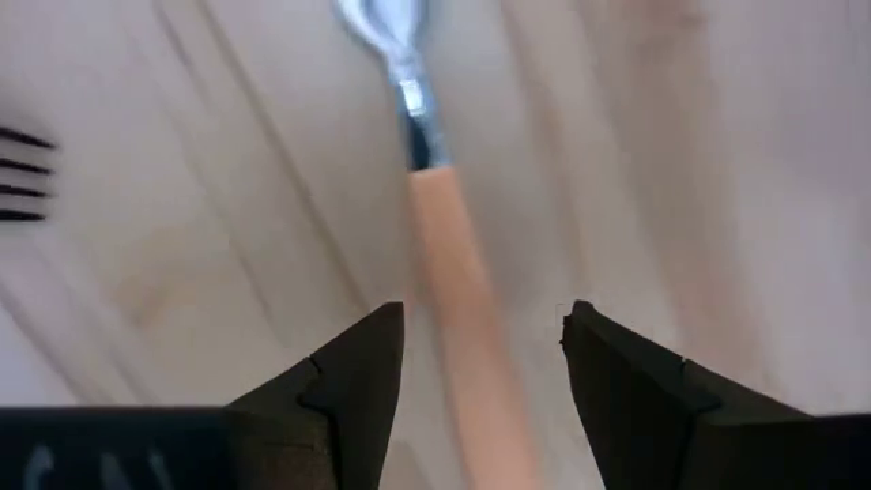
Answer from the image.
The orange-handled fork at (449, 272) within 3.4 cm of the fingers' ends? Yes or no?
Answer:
yes
